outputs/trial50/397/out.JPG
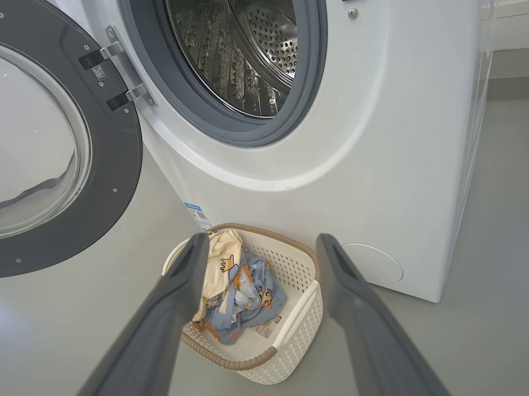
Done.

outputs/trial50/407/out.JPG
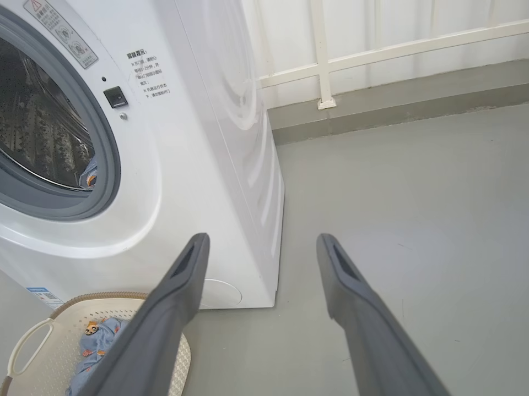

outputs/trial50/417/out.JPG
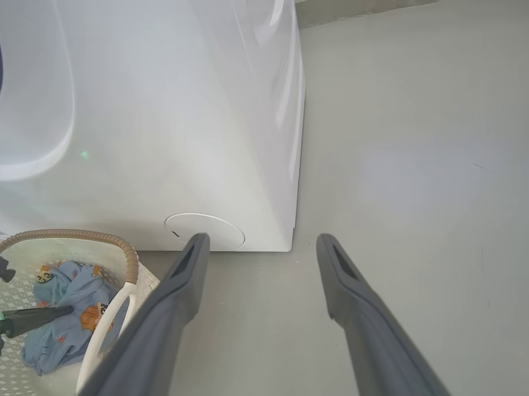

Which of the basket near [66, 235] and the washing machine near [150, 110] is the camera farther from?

the basket

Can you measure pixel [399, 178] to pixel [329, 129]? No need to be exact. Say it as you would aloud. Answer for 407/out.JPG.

thirty-five centimetres

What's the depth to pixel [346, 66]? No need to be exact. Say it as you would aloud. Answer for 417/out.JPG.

sixty-nine centimetres

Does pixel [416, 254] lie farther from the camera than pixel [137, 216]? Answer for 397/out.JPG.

no

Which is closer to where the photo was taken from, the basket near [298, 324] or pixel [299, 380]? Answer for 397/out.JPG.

the basket near [298, 324]

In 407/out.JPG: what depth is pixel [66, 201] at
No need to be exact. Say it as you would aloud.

forty-three centimetres

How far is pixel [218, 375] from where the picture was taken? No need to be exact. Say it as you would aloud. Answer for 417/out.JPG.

thirty-three centimetres

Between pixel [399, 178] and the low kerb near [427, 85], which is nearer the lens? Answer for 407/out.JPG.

pixel [399, 178]

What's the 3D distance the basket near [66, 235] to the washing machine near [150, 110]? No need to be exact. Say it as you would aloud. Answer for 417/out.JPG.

twenty-seven centimetres

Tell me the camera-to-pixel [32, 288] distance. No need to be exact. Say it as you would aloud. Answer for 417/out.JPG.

forty centimetres

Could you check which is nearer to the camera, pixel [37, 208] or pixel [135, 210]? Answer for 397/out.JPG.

pixel [37, 208]

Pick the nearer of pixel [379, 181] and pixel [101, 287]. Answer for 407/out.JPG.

pixel [101, 287]

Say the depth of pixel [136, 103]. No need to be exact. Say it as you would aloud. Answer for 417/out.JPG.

nineteen centimetres

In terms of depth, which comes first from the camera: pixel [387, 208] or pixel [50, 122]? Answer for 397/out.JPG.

pixel [387, 208]

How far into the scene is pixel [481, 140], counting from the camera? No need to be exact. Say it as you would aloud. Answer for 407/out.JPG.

seventy-eight centimetres

